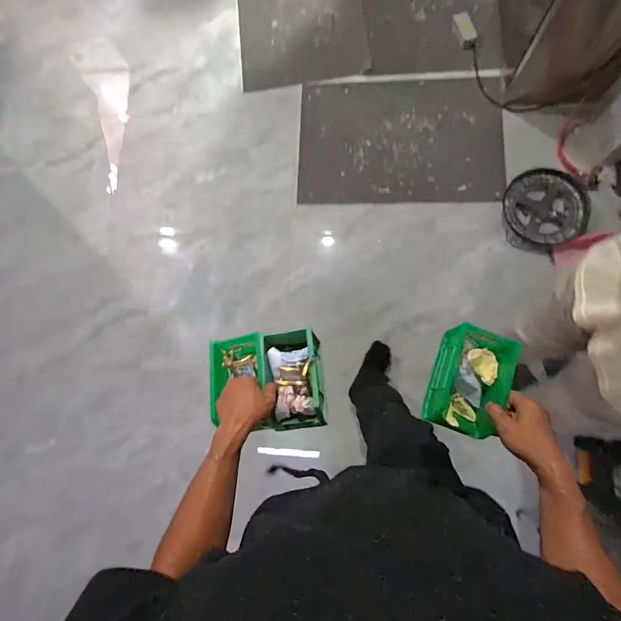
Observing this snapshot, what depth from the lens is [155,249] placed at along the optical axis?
162.9 centimetres

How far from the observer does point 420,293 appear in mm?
1425

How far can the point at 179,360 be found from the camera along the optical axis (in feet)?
4.944

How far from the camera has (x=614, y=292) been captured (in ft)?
1.873

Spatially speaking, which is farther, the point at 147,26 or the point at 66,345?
the point at 147,26

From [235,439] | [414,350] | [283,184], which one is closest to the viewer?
[235,439]

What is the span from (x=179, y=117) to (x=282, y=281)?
909 millimetres

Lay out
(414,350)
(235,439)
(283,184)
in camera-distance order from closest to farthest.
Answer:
(235,439)
(414,350)
(283,184)

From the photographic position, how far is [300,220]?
1579 millimetres

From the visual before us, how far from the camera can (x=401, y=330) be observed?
1417mm

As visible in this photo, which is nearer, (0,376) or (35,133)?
(0,376)

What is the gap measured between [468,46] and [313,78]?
68.0cm

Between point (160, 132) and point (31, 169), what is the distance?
622 millimetres

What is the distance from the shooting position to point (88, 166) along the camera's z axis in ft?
5.656

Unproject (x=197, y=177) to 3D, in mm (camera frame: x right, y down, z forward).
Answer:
(-508, -599, 1709)

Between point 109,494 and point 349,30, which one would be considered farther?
point 349,30

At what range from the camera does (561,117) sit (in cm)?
159.8

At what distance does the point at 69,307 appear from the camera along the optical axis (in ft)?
5.082

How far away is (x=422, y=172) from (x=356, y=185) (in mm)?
277

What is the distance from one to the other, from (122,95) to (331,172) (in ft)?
4.123

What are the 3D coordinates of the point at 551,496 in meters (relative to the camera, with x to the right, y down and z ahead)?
(0.309, 0.238, 0.487)

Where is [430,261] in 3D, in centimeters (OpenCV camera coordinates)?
(46.0, -18.7, 145.0)

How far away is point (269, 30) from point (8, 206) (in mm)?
1420
